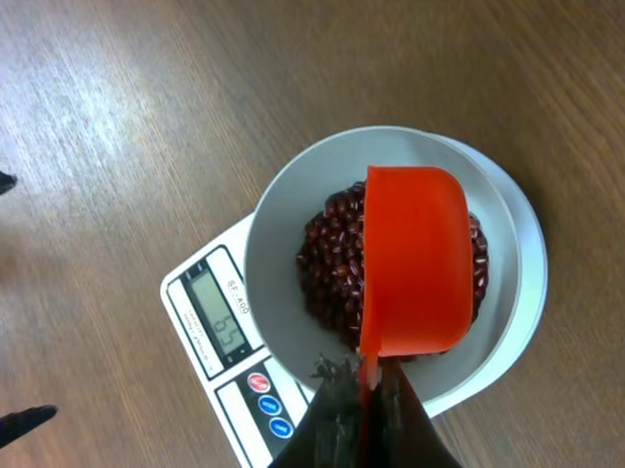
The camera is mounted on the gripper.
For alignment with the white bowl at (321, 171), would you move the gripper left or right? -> left
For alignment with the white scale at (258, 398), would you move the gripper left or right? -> left
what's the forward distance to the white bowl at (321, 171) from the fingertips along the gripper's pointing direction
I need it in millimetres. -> Around 133 millimetres forward.
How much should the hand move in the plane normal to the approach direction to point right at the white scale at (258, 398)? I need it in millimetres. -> Shift 69 millimetres left and 133 millimetres down.
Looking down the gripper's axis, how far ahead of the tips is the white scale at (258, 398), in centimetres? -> 12.3 centimetres ahead.
